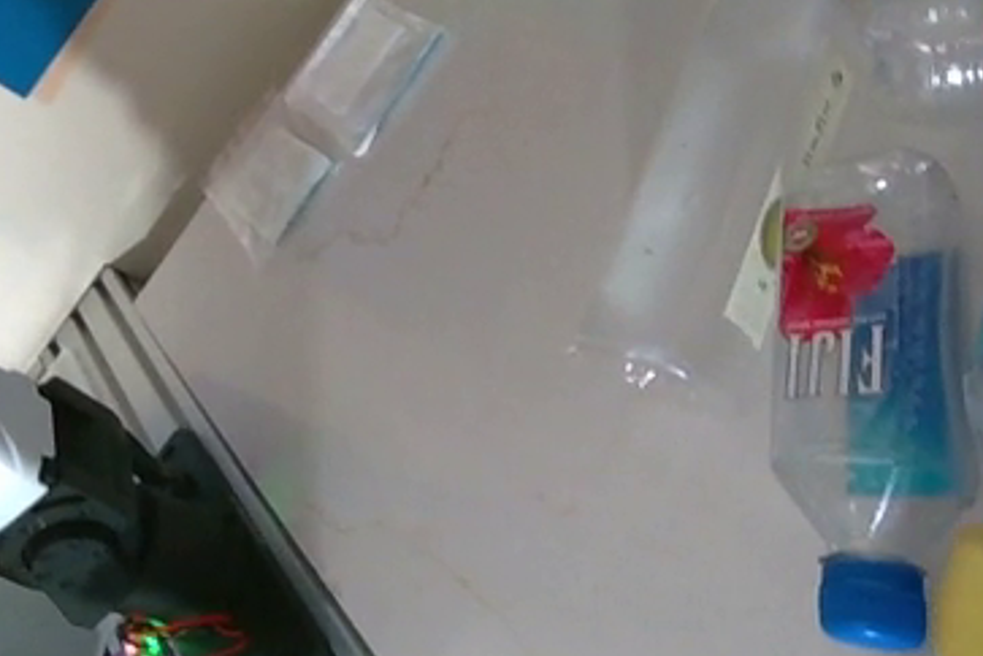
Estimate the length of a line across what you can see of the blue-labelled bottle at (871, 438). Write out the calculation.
Real span ≈ 16.1 cm
Endpoints: (856, 163), (883, 647)
Span in pixels = √((883 - 856)² + (647 - 163)²) = 485 px
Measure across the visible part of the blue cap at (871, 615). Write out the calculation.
Real span ≈ 2.6 cm
Endpoints: (871, 559), (871, 649)
Span in pixels = 649 - 559 = 90 px
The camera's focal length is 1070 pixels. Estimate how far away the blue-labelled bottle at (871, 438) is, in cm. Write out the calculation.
Distance from the camera = focal length · real span / span in pixels = 1070 · 16.1 / 485 = 35.5 cm
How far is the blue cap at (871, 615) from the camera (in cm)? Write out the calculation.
Distance from the camera = focal length · real span / span in pixels = 1070 · 2.6 / 90 = 30.9 cm
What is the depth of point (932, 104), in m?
0.385
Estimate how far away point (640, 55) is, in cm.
54.6
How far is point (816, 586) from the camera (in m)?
0.366
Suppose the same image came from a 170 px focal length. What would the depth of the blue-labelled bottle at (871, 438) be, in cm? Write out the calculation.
Distance from the camera = focal length · real span / span in pixels = 170 · 16.1 / 485 = 5.6 cm
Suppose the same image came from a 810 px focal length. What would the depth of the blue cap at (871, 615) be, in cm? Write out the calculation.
Distance from the camera = focal length · real span / span in pixels = 810 · 2.6 / 90 = 23.4 cm
